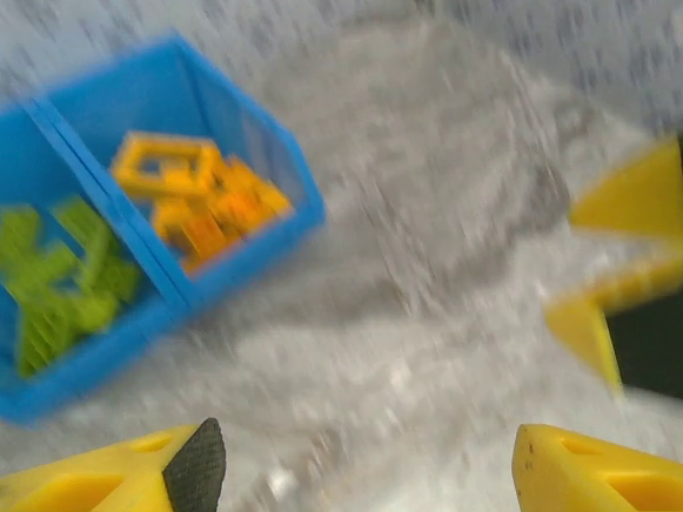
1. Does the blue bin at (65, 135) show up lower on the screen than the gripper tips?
No.
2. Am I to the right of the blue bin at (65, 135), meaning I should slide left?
Yes.
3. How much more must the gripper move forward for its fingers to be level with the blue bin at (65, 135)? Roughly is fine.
Around 0.34 meters.
